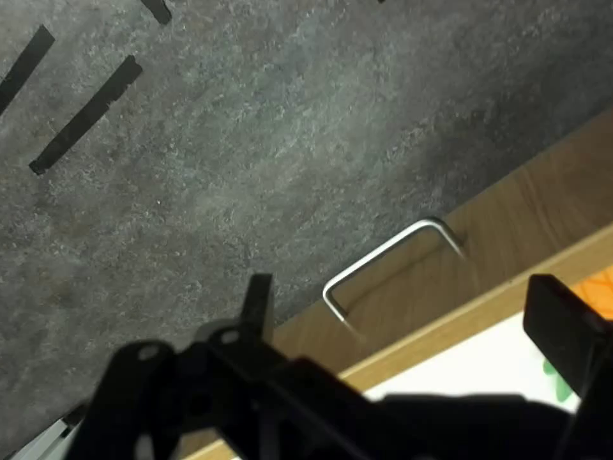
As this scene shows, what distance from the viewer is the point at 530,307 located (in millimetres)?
157

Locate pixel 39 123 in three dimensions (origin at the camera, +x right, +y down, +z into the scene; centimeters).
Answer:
(-70.7, -28.2, 124.2)

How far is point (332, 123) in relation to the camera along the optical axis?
1052 millimetres

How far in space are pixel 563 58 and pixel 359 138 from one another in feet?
1.374

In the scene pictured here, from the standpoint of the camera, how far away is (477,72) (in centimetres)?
93.9

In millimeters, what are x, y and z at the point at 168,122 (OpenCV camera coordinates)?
(-339, -264, 1151)

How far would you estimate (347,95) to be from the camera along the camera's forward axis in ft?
3.352

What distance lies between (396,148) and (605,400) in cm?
98.5

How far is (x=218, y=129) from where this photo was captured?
1.125 m

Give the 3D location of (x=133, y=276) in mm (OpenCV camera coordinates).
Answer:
(-506, 135, 1367)

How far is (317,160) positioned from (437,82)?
31.0 centimetres

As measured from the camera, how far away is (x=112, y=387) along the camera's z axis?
9.7 centimetres

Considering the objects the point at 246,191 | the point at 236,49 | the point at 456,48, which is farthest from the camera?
the point at 246,191

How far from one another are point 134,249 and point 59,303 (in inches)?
14.79

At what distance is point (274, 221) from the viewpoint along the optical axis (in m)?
1.181

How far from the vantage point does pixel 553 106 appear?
929 millimetres

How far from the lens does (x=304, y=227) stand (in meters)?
1.167

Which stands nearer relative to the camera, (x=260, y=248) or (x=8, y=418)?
(x=260, y=248)

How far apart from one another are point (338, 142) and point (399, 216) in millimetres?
223

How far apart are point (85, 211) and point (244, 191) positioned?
491 millimetres

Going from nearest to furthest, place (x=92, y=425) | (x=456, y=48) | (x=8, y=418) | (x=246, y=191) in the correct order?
(x=92, y=425)
(x=456, y=48)
(x=246, y=191)
(x=8, y=418)

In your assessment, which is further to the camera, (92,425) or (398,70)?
(398,70)
